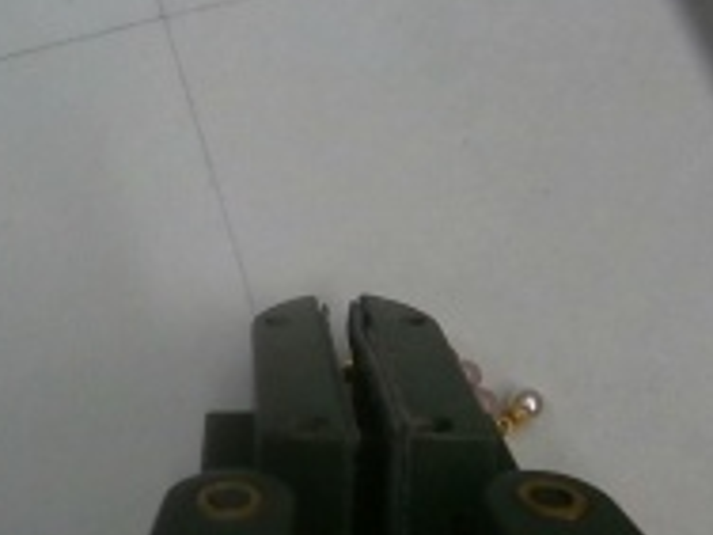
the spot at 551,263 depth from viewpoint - 4.8 inches.
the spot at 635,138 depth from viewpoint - 5.1 inches.
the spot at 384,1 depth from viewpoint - 5.3 inches.
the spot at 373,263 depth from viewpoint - 4.7 inches.
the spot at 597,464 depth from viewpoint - 4.1 inches.
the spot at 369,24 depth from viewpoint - 5.3 inches.
